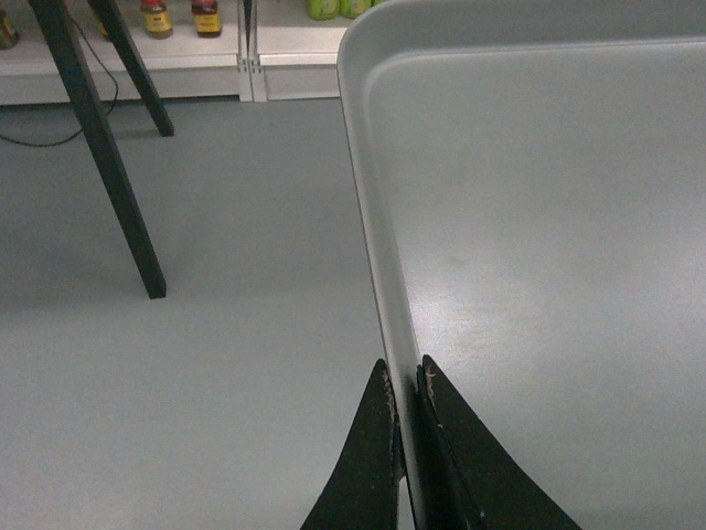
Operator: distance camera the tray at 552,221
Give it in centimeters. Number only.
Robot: 12.4
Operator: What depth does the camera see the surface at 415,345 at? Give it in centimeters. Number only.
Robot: 10.5
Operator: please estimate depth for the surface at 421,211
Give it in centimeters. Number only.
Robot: 12.4
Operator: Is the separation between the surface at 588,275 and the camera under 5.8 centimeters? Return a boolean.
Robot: False
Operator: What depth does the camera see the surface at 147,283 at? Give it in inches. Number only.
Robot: 39.4
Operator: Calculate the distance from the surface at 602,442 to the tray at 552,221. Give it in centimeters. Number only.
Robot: 5.8
